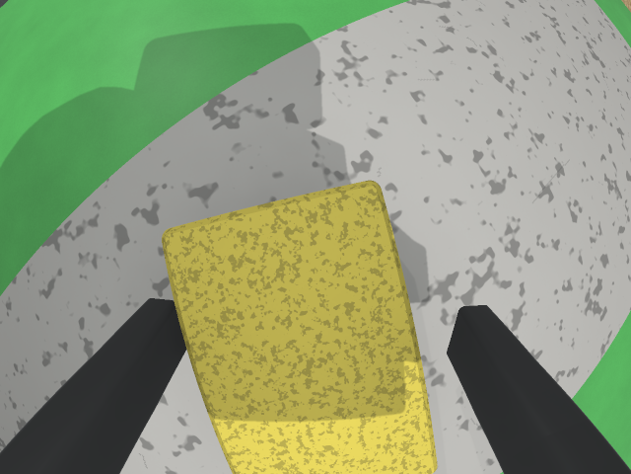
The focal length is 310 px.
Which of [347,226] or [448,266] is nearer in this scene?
[347,226]

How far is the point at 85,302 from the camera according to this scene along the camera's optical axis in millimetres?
97

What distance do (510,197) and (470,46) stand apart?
0.243 ft

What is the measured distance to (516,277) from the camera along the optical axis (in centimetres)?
10.8

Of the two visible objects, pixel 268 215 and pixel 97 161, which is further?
pixel 97 161

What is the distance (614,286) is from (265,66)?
20.1cm

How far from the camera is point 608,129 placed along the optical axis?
0.120 meters

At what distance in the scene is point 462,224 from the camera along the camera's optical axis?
0.355 ft

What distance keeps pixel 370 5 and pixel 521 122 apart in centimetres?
8.8

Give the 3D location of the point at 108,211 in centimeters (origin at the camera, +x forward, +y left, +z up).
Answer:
(10.1, 7.8, 1.0)

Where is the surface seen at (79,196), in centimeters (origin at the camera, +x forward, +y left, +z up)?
(10.1, 9.6, 1.7)

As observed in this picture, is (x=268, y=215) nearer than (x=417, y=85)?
Yes

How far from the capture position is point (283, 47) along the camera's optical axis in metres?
0.112

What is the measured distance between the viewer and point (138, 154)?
104 mm

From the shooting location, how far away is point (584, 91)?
4.78 inches

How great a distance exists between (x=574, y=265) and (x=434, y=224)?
0.259 ft

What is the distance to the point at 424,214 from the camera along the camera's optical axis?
10.8 centimetres
